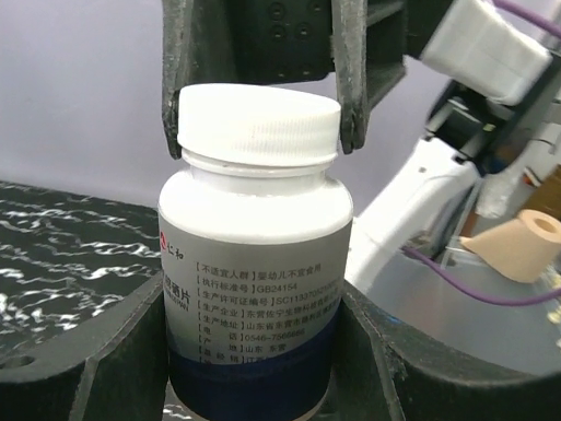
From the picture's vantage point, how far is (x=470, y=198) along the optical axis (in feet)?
2.446

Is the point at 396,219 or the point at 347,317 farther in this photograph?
the point at 396,219

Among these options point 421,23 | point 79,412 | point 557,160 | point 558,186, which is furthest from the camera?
point 557,160

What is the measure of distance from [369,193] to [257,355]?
717mm

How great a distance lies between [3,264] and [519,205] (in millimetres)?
2922

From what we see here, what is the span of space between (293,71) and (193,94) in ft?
0.312

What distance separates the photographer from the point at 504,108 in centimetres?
42.6

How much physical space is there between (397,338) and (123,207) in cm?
73.0

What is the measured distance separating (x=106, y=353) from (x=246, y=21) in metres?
0.137

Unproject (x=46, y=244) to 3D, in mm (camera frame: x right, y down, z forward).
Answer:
(-362, 52, 639)

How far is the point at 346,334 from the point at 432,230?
2.459ft

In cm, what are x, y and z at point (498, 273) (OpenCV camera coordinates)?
(42.5, 12.4, 85.1)

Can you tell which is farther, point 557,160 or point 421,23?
point 557,160

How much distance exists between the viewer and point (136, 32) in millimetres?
618

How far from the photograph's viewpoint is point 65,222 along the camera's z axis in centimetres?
68.6

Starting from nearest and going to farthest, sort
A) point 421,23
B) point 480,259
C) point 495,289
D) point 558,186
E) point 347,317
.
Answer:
point 347,317 < point 421,23 < point 495,289 < point 480,259 < point 558,186

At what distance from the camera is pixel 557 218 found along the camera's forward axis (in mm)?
2580

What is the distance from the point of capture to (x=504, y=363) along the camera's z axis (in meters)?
0.671

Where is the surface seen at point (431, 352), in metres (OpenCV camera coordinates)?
(0.029, 0.027, 0.081)

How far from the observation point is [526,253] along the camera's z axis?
2.659 feet

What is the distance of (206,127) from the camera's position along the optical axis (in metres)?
0.090

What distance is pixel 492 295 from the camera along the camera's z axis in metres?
0.792

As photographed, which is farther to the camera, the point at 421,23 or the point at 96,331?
the point at 421,23
